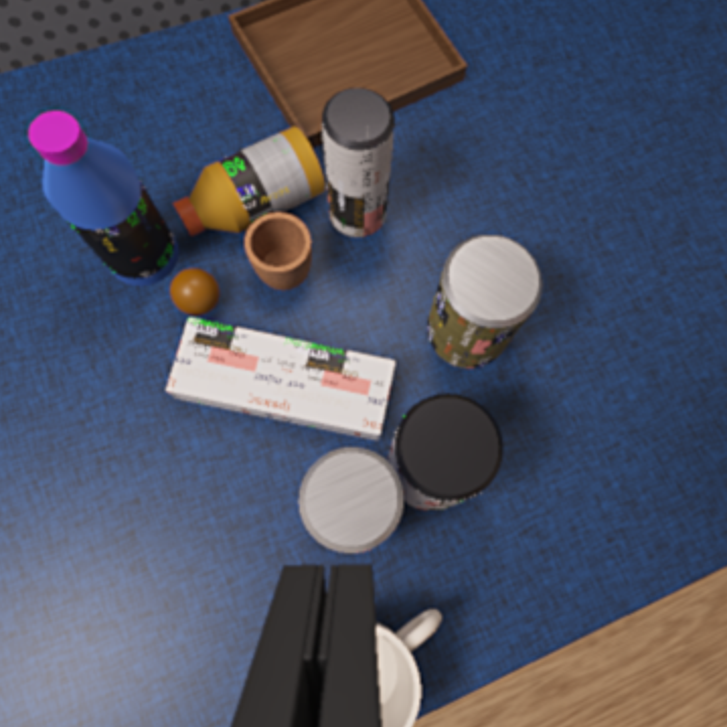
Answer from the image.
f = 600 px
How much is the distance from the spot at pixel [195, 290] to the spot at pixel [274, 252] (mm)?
87
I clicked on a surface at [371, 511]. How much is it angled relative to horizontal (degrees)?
0
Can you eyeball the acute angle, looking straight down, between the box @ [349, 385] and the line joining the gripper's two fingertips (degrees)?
12
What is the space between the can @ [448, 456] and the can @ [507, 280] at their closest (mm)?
54
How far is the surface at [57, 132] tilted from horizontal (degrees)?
0
